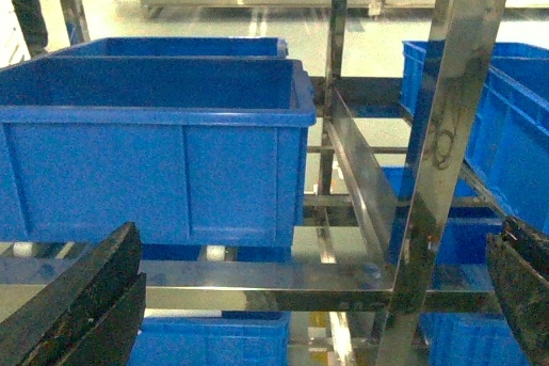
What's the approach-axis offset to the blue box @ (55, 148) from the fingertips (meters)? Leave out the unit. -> 0.316
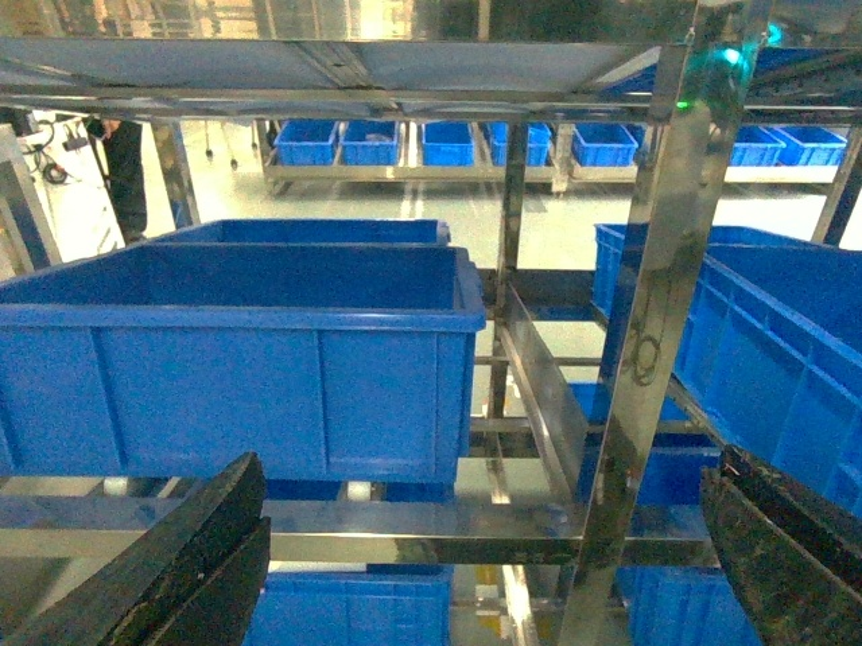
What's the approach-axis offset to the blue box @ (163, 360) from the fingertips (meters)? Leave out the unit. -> 0.317
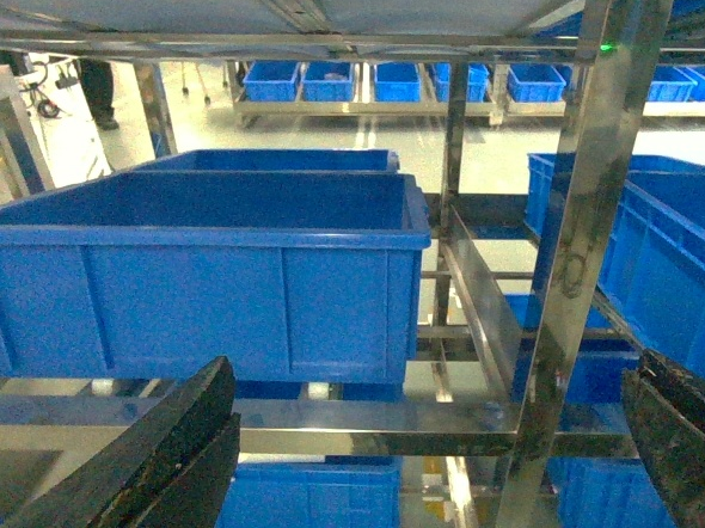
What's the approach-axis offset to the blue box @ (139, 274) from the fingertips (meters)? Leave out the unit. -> 0.317
